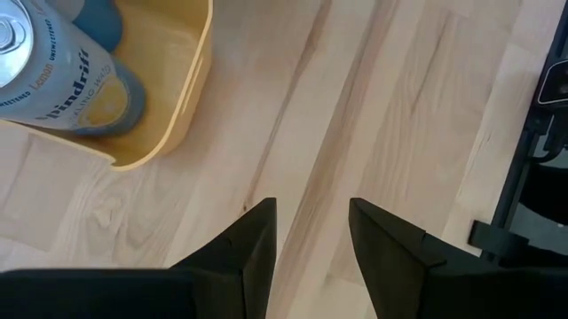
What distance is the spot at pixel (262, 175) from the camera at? 25.9 cm
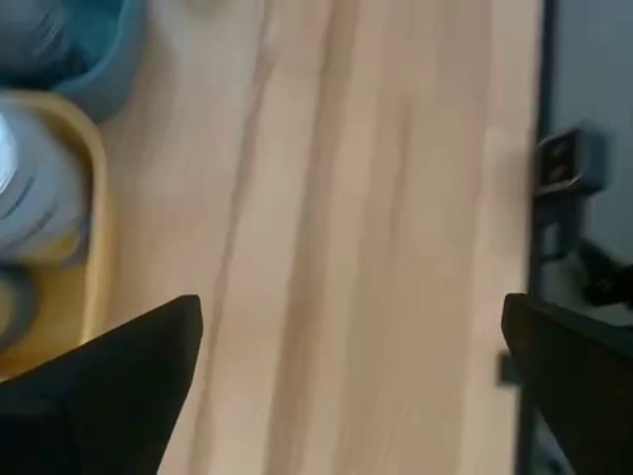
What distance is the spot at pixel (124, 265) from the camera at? 27.5 cm
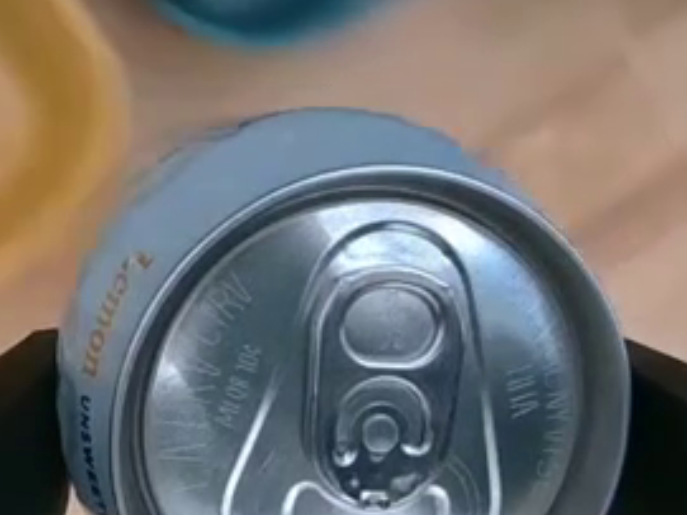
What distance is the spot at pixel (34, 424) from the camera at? 8.4 cm
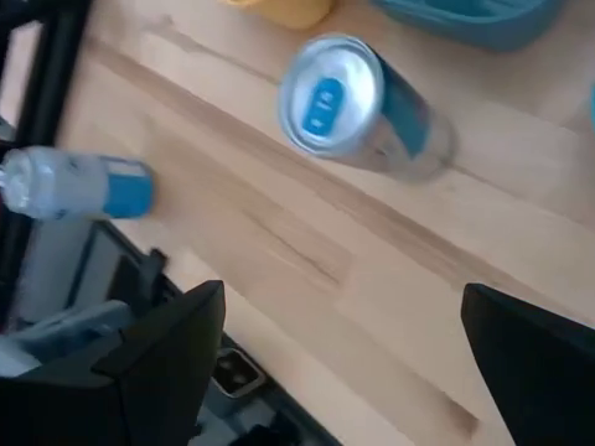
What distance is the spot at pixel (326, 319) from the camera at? 32.6 cm
